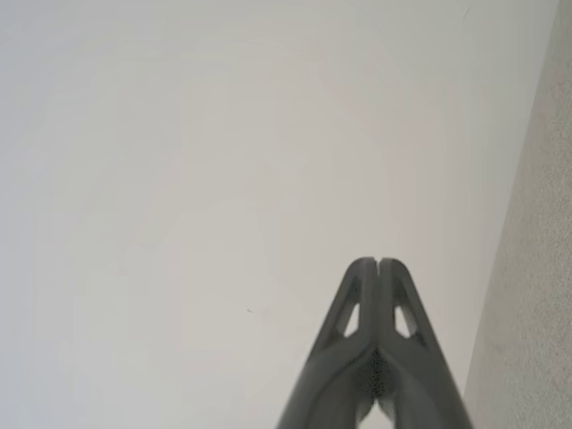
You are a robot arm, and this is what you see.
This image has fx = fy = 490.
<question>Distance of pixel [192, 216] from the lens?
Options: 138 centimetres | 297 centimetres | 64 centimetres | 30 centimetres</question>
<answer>64 centimetres</answer>
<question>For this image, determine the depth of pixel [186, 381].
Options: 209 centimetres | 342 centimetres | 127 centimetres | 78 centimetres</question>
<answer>78 centimetres</answer>
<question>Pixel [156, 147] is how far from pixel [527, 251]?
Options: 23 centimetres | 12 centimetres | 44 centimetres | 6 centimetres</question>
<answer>44 centimetres</answer>
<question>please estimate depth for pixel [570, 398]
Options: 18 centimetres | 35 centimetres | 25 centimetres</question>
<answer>25 centimetres</answer>
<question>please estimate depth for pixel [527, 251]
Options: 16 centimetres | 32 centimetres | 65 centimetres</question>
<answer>32 centimetres</answer>
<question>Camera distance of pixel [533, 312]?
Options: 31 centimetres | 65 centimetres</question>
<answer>31 centimetres</answer>
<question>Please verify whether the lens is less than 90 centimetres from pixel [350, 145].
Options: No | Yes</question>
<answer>Yes</answer>
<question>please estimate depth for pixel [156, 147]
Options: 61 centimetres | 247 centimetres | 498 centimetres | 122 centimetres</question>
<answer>61 centimetres</answer>
